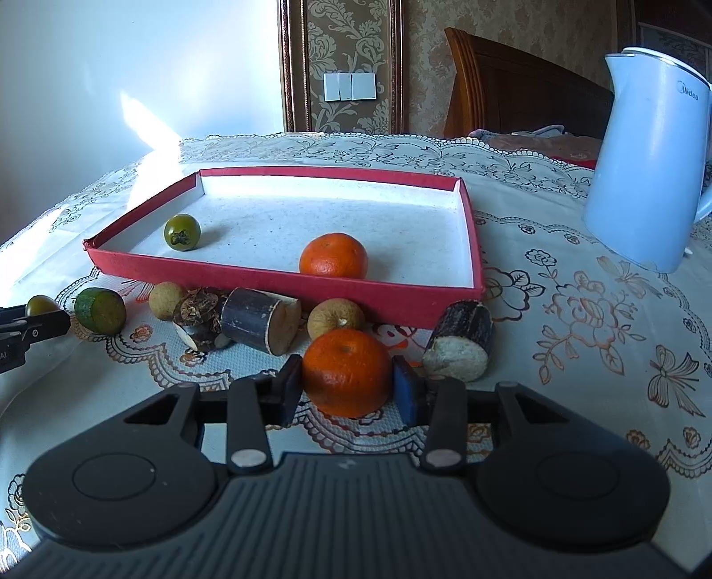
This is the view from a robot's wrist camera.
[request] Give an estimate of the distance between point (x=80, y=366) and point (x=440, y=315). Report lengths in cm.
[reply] approx. 23.5 cm
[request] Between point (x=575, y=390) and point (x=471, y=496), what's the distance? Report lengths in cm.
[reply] approx. 14.9 cm
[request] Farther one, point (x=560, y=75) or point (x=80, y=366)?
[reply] point (x=560, y=75)
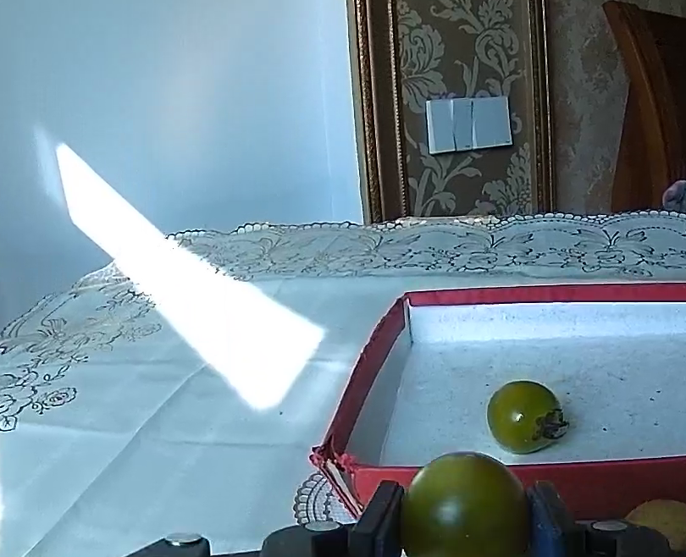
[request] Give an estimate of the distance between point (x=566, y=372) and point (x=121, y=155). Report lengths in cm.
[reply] approx. 73.4 cm
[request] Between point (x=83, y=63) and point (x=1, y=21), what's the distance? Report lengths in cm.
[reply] approx. 14.8 cm
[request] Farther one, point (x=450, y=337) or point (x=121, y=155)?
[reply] point (x=121, y=155)
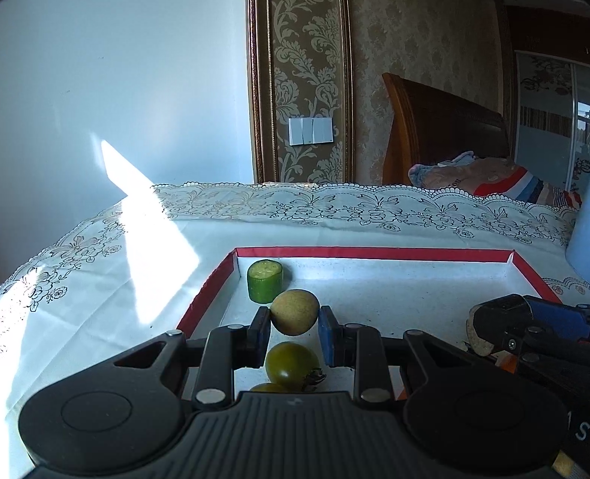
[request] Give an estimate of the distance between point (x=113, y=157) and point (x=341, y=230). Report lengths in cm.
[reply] approx. 66.9 cm
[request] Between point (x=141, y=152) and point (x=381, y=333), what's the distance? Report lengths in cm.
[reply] approx. 76.7 cm
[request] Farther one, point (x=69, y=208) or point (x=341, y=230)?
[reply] point (x=69, y=208)
